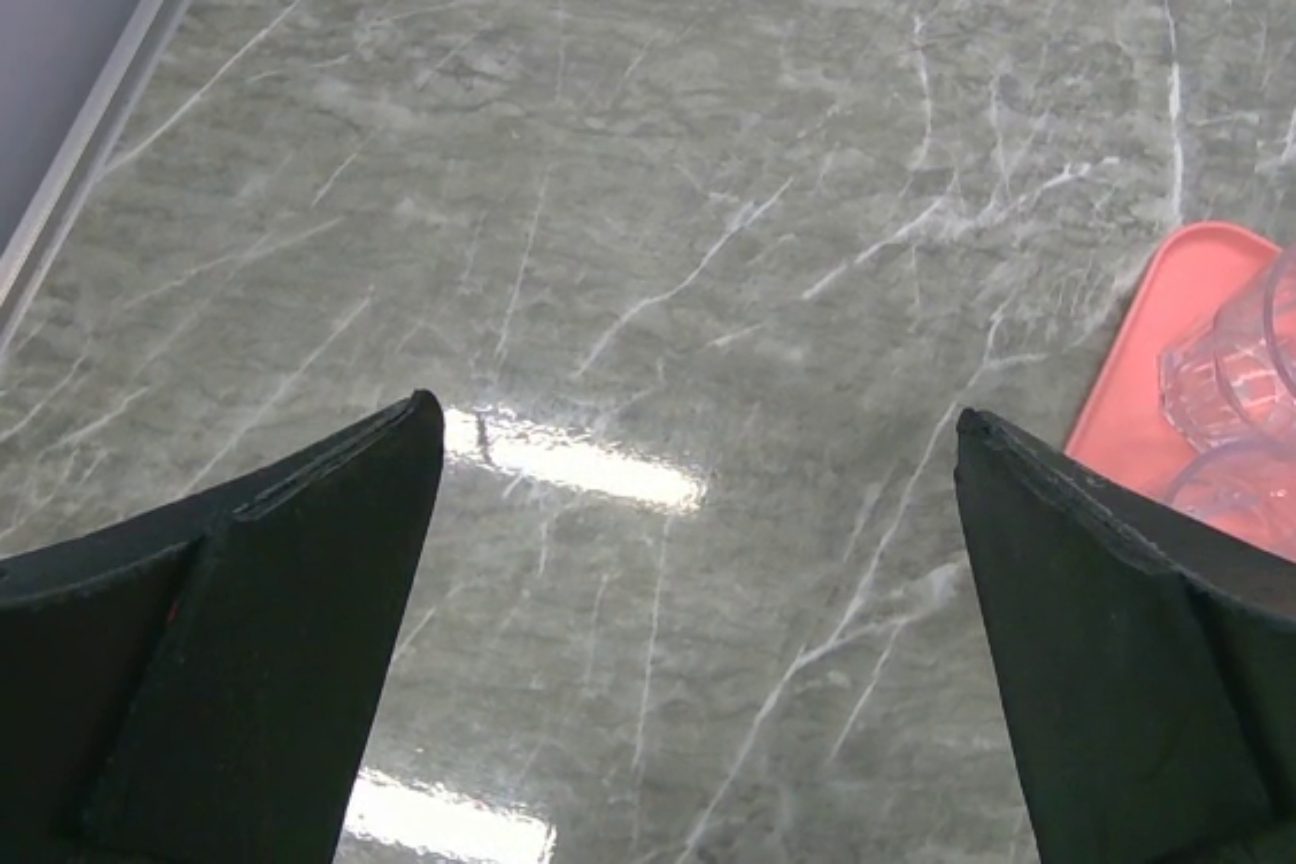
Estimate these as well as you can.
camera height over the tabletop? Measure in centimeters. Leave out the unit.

36.9

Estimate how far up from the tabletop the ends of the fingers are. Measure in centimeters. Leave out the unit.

22.2

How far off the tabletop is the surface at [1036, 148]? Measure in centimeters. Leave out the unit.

0.0

